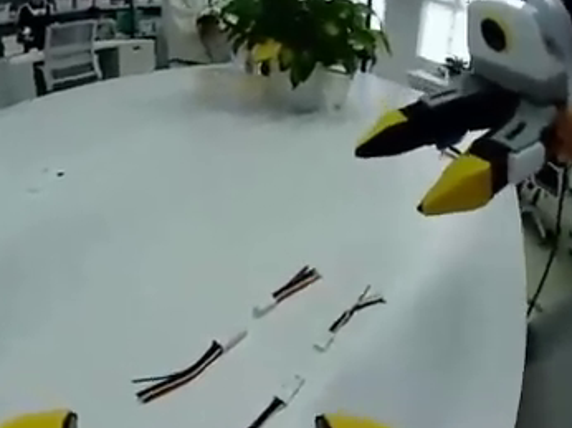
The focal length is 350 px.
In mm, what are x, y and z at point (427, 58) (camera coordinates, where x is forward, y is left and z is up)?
(4556, -2220, 2308)

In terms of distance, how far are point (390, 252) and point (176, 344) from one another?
249 mm

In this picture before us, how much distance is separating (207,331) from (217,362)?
2.8cm

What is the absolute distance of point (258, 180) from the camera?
0.459 metres

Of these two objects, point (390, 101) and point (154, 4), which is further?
point (154, 4)

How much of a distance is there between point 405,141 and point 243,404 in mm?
209

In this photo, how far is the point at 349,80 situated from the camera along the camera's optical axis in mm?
749

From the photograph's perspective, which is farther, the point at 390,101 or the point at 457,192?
the point at 390,101

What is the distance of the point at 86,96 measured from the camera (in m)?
0.780

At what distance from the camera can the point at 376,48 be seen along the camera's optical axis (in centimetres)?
74.4

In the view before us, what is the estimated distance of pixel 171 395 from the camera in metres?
0.189

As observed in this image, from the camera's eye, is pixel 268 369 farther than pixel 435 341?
No

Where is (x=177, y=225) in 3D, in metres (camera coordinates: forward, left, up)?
(0.346, 0.111, -0.011)

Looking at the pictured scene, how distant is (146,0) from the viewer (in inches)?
173.89

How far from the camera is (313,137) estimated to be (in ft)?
2.135

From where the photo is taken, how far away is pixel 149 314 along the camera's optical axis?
24.2cm

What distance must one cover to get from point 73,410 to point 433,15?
5758 mm

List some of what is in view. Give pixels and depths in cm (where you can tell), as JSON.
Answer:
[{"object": "potted plant", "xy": [301, 30], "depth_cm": 67.5}, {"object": "short cables", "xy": [214, 354]}, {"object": "white table", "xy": [57, 242], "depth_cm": 28.9}]
